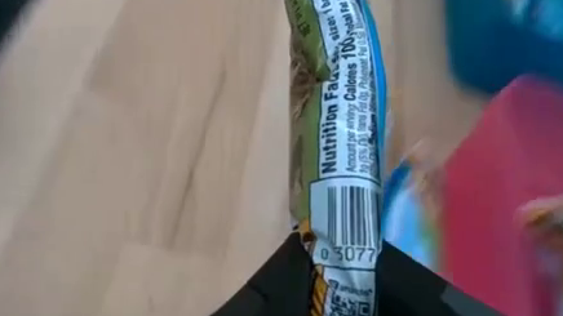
Assess if point (531,167) is at a larger distance from the camera than point (340,127). yes
Distance from camera to point (92,128): does it exceed 10cm? yes
Report the depth difference of point (81,75) with respect to point (41,173). Point (81,75) is 3.0cm farther back.
I need to know which of point (21,75) and point (508,270) is farther from the camera. That's point (21,75).
How far from point (41,173) is point (508,270)? That's roughly 21.1cm.
